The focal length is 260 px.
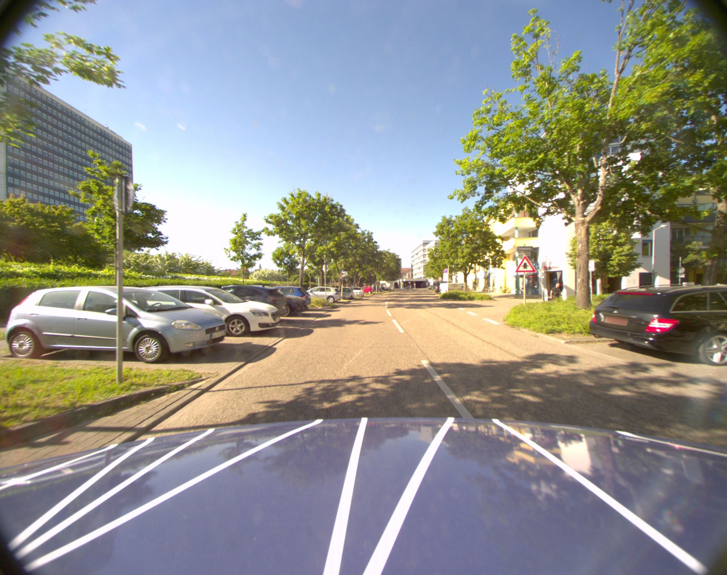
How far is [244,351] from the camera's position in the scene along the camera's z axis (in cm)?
668

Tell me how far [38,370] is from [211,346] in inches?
112

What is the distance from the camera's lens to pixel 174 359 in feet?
16.6

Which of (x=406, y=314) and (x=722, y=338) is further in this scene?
(x=406, y=314)

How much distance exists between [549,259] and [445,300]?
16483 mm

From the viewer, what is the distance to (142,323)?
5.03 meters

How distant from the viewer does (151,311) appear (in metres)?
5.45

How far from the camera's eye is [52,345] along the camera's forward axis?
4.99 meters

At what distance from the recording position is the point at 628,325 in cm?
537

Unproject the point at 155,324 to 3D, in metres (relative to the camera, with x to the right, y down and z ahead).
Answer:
(-4.16, 0.68, 5.07)

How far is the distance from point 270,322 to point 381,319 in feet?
17.3

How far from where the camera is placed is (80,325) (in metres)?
4.93

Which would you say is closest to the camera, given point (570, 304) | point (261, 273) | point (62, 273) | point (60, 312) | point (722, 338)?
point (722, 338)

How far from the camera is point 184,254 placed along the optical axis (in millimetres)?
43720

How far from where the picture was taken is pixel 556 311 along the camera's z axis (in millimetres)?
9750

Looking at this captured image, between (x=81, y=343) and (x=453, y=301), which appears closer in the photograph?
(x=81, y=343)

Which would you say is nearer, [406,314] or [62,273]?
[406,314]

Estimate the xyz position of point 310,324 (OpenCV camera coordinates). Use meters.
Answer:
(-2.43, 1.51, 11.46)

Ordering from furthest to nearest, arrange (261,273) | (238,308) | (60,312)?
(261,273) > (238,308) > (60,312)

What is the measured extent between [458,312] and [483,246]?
17.6 m

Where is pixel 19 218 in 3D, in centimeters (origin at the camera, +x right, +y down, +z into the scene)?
(-2530, -523, 1870)

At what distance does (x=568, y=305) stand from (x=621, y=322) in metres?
5.04

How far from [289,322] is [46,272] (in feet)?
47.1
